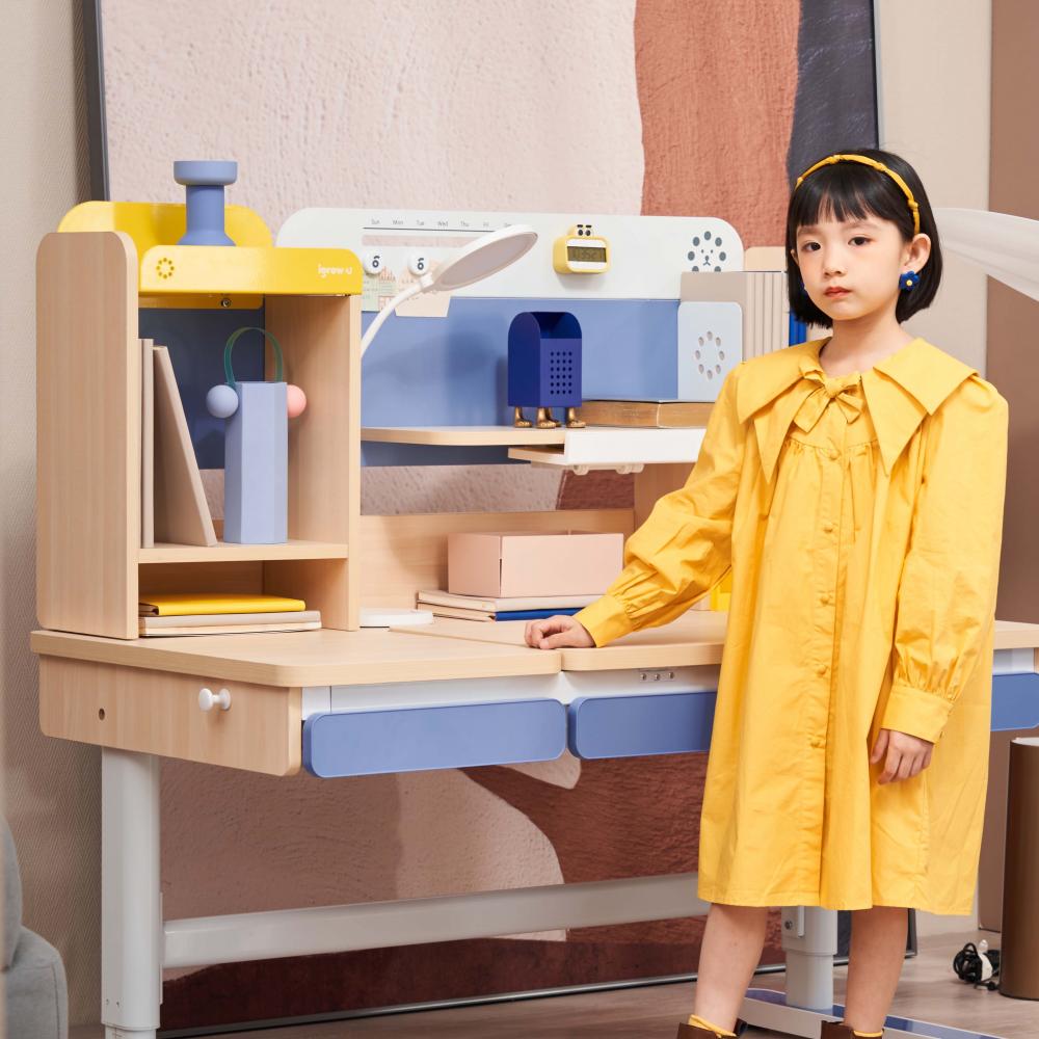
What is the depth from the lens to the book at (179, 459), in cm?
392.3
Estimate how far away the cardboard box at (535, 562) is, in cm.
444.7
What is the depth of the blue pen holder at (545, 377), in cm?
455.4
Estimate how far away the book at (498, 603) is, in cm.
440.5
